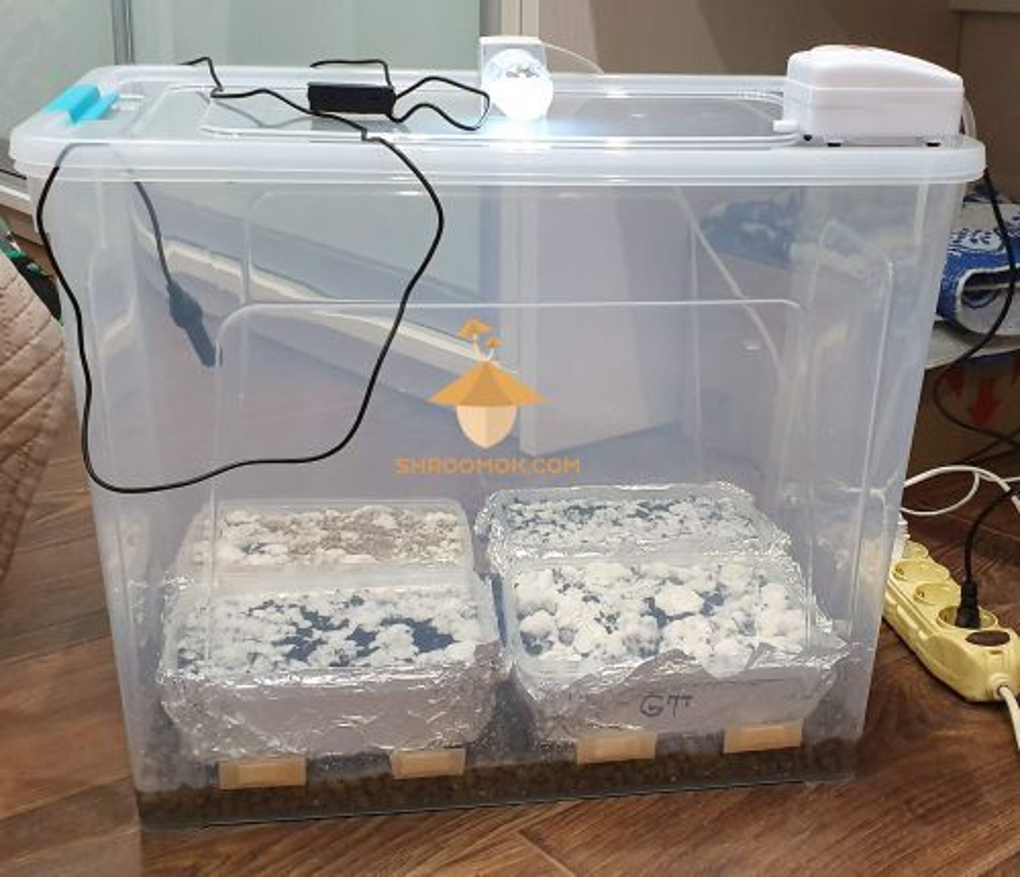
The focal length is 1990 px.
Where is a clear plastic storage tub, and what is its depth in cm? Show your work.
Position in the image: (486, 402)
Endpoints: (94, 427), (910, 427)
Size in pixels = 910 - 94 = 816 px
True size: about 52.1 cm
Depth = focal length * true size / size in pixels = 1990 * 52.1 / 816 = 127.1 cm
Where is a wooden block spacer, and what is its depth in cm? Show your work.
Position in the image: (262, 774)
Endpoints: (219, 776), (307, 771)
Size in pixels = sqrt((307 - 219)^2 + (776 - 771)^2) = 88 px
True size: about 5.5 cm
Depth = focal length * true size / size in pixels = 1990 * 5.5 / 88 = 124.4 cm
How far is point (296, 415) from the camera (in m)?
1.292
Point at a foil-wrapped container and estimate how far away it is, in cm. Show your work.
Position in the image: (329, 665)
Endpoints: (158, 674), (500, 653)
Size in pixels = sqrt((500 - 158)^2 + (674 - 653)^2) = 343 px
True size: about 21.5 cm
Depth = focal length * true size / size in pixels = 1990 * 21.5 / 343 = 124.7 cm
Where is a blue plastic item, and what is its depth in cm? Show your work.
Position in the image: (84, 102)
Endpoints: (47, 105), (119, 96)
Size in pixels = sqrt((119 - 47)^2 + (105 - 96)^2) = 73 px
True size: about 4.4 cm
Depth = focal length * true size / size in pixels = 1990 * 4.4 / 73 = 119.9 cm
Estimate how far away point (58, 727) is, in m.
1.339
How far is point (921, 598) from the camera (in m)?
1.463
